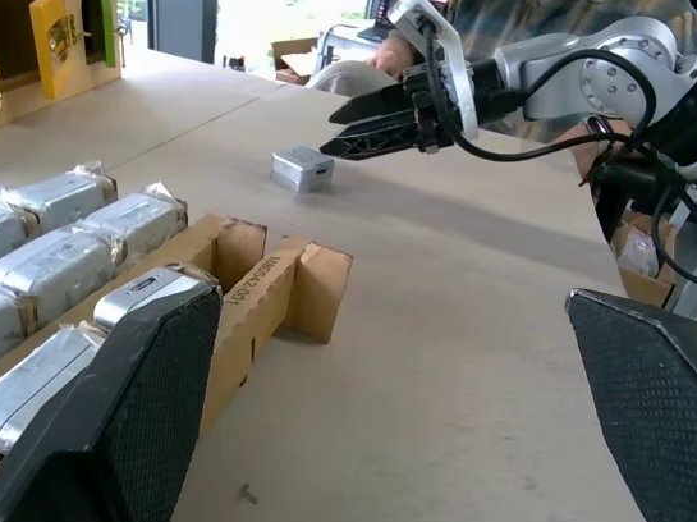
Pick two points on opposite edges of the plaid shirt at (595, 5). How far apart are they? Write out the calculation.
True size ≈ 43.7 cm
Opposite edges: (446, 11), (688, 2)
Apparent size = √((688 − 446)² + (11 − 2)²) = 242 px
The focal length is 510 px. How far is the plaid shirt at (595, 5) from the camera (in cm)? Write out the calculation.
Distance = focal length × true size ÷ apparent size = 510 × 43.7 ÷ 242 = 92.1 cm
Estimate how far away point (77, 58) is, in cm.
50.0
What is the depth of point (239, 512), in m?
0.182
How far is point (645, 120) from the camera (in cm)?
32.3
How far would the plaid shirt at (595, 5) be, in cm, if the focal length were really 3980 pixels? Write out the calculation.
Distance = focal length × true size ÷ apparent size = 3980 × 43.7 ÷ 242 = 718.7 cm
